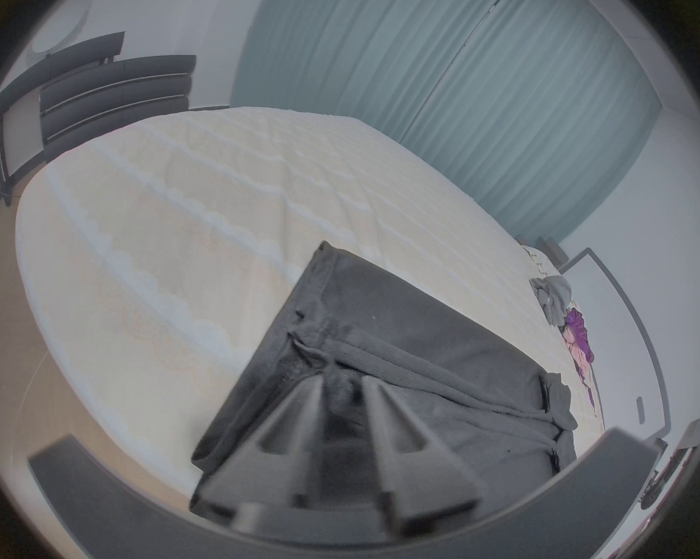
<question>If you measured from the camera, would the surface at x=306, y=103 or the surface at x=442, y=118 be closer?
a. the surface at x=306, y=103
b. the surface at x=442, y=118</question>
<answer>b. the surface at x=442, y=118</answer>
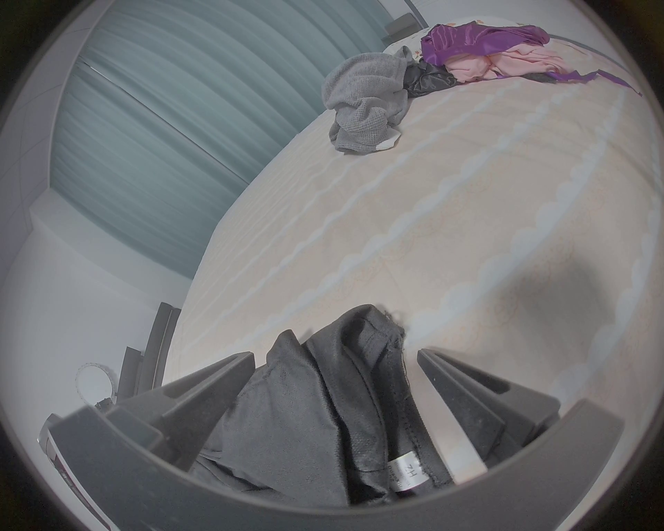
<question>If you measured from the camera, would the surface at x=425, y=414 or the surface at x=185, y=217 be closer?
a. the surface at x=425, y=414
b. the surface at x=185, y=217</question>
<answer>a. the surface at x=425, y=414</answer>
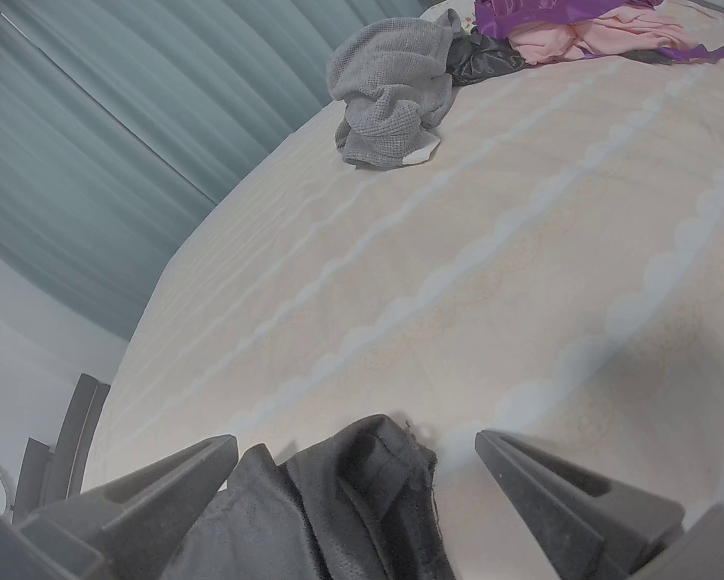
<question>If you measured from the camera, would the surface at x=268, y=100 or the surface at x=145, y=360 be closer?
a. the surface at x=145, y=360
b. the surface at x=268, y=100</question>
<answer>a. the surface at x=145, y=360</answer>
